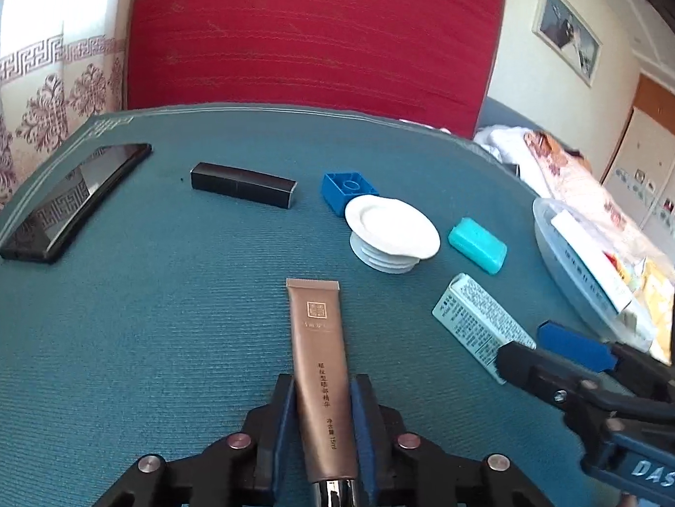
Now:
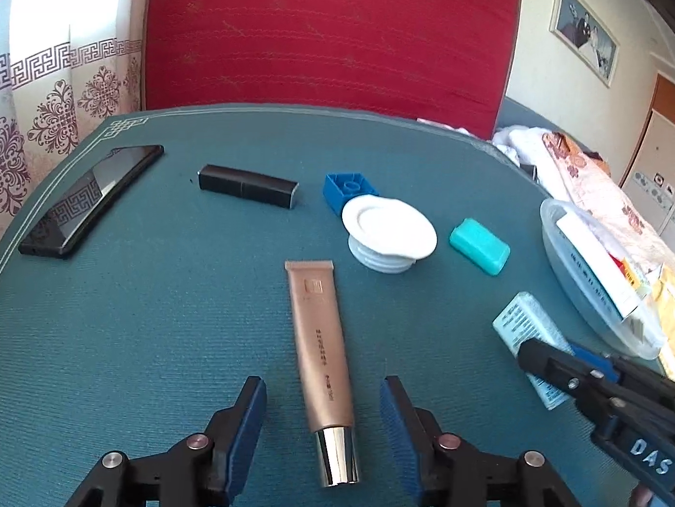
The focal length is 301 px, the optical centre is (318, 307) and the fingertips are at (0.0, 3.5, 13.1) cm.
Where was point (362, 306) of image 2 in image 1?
[368, 308]
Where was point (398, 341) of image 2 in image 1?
[406, 343]
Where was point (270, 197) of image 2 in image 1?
[267, 196]
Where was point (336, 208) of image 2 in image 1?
[336, 207]
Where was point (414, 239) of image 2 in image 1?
[418, 239]
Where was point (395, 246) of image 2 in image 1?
[401, 246]
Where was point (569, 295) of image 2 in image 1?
[564, 292]
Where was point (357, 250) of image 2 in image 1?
[360, 250]
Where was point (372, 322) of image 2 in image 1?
[380, 324]
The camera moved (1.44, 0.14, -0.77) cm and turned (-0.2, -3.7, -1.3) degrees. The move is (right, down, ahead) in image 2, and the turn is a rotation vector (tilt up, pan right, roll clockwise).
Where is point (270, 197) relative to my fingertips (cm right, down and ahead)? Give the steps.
Same point in image 1: (267, 196)
Lens distortion: small
Without the rotation = (267, 196) rotated by (0.2, 3.7, 1.3) degrees = (289, 195)
Disparity in x = 289 - 270 = 19 px
Pixels from centre = 289 - 318 = -29 px
Depth = (focal length * move right - pixels from centre * move ahead) / disparity = (301 * 1.44 - (-29) * (-0.77)) / 19 = (433.44 - 22.33) / 19 = 411.11 / 19 = 21.6 cm
Right of the camera ~ -3.7 cm
Down from the camera ~ -8.4 cm
From the fingertips = (right, down, depth) - fingertips = (-3.7, -8.4, 21.6) - (0.0, 3.5, 13.1) = (-3.7, -11.9, 8.5) cm
Between the fingers? no
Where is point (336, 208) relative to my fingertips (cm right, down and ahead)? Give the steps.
Same point in image 1: (336, 207)
Lens distortion: small
Without the rotation = (336, 207) rotated by (0.2, 3.7, 1.3) degrees = (358, 206)
Disparity in x = 358 - 336 = 22 px
Pixels from centre = 358 - 318 = 40 px
Depth = (focal length * move right - pixels from centre * move ahead) / disparity = (301 * 1.44 - 40 * (-0.77)) / 22 = (433.44 - (-30.8)) / 22 = 464.24 / 22 = 21.1 cm
Right of the camera ~ 1.3 cm
Down from the camera ~ -7.2 cm
From the fingertips = (right, down, depth) - fingertips = (1.3, -7.2, 21.1) - (0.0, 3.5, 13.1) = (1.3, -10.7, 8.0) cm
Between the fingers? no
